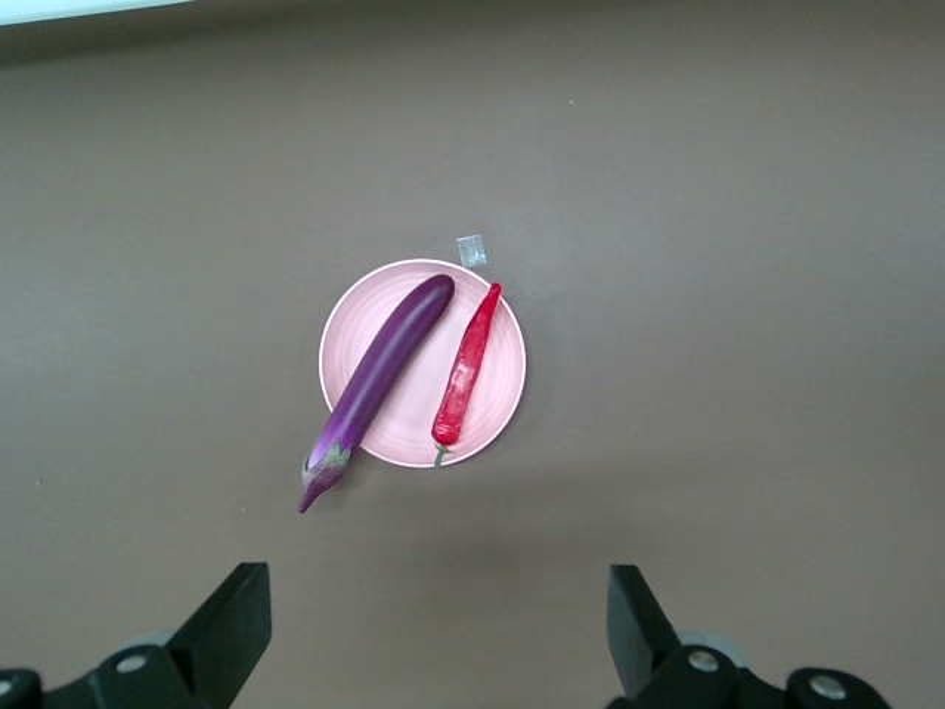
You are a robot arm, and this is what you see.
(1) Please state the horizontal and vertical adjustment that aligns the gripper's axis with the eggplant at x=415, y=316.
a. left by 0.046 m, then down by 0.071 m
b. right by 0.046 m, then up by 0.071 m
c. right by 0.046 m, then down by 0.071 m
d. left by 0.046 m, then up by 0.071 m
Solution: d.
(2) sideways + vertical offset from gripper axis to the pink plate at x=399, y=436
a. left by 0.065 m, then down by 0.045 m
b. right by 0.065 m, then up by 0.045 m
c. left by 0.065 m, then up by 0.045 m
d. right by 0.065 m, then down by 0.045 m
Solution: a.
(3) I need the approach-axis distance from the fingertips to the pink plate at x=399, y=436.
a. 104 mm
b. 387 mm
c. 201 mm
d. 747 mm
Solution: b.
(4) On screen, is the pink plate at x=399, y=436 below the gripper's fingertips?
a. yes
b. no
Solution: b.
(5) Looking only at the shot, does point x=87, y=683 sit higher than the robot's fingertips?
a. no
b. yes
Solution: a.
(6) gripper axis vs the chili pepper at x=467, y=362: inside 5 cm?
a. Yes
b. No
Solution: a.
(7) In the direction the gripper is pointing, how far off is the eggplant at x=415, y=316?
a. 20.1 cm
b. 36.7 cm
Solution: b.
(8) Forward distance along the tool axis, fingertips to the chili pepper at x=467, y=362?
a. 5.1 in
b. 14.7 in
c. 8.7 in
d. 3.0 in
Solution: b.
